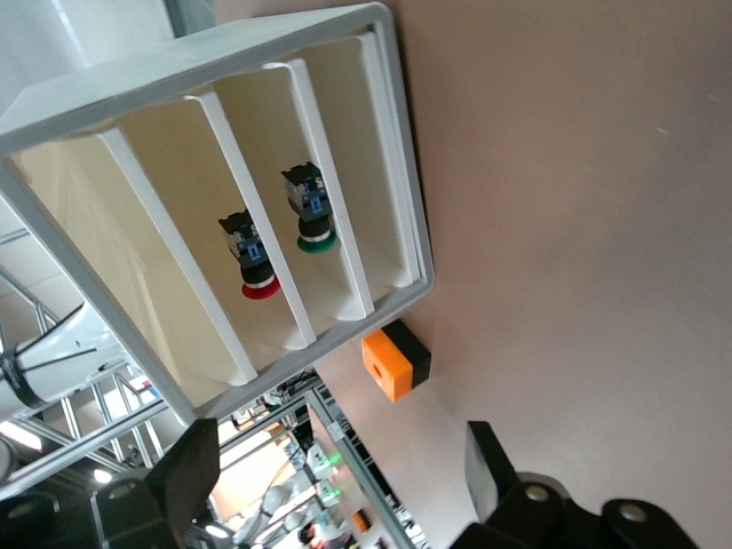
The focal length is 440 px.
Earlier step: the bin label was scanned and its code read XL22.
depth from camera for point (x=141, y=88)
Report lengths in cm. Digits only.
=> 27.1
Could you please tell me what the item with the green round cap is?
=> It is a push-button switch with a dark body.
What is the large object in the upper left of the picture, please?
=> A pale bin with dividers
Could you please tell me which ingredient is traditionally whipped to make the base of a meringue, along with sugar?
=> Egg whites
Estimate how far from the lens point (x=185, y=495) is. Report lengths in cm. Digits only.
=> 12.5
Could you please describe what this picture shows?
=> A tilted view from a gripper camera shows a pale divided bin holding two push-button switches, one red and one green, beside an orange and black block on a plain brownish surface, with metal framing and lab equipment in the background.
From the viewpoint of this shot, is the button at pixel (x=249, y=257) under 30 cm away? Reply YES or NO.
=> NO
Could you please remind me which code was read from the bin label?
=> The code read from the bin label was XL22.
